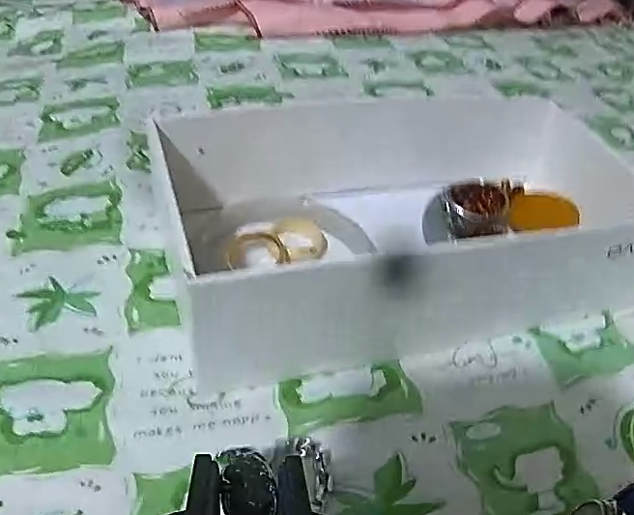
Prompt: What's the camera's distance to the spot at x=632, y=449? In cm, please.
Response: About 17.0 cm from the camera.

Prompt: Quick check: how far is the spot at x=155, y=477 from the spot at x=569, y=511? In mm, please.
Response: Close to 119 mm.

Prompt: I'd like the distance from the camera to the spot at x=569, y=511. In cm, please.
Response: The camera is 15.0 cm from the spot at x=569, y=511.

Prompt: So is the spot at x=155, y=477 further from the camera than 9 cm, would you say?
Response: yes

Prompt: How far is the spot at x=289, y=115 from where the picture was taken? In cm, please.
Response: 22.8 cm, roughly.

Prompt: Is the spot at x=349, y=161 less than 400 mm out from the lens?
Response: yes

